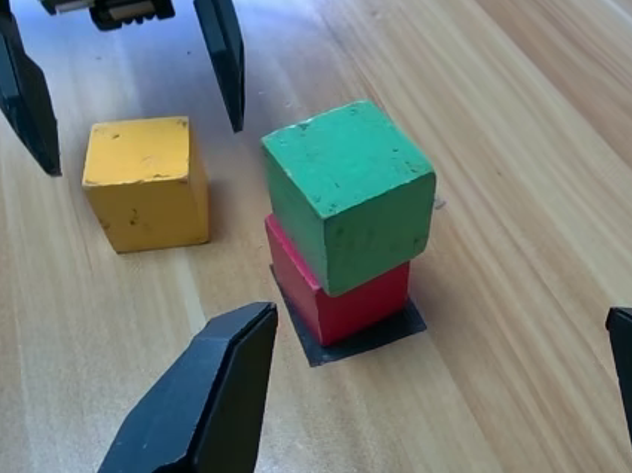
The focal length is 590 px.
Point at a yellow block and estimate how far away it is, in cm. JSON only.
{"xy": [144, 179], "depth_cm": 23.2}
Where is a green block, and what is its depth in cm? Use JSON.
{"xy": [350, 182], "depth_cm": 18.2}
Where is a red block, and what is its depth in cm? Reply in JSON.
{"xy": [333, 319], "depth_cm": 22.3}
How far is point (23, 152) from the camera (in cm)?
29.0
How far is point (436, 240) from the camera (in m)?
0.268
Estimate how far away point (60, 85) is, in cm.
32.1
